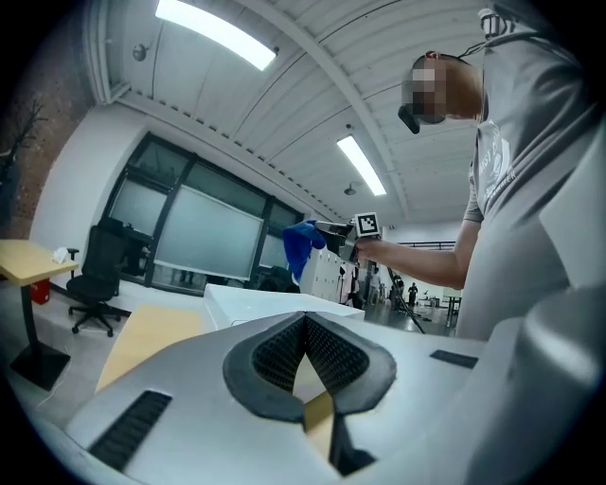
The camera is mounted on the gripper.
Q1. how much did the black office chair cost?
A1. Can't tell from the photo.

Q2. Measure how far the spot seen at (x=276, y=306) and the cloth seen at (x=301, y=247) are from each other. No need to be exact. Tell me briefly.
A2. roughly 0.2 m

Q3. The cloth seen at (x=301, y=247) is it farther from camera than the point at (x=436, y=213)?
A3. No.

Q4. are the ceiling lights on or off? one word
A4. On

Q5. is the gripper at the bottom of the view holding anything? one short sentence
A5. No, there's nothing between its fingers.

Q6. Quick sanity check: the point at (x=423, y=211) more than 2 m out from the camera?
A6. Yes.

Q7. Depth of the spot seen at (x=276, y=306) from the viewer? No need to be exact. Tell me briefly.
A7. The depth is 0.4 m.

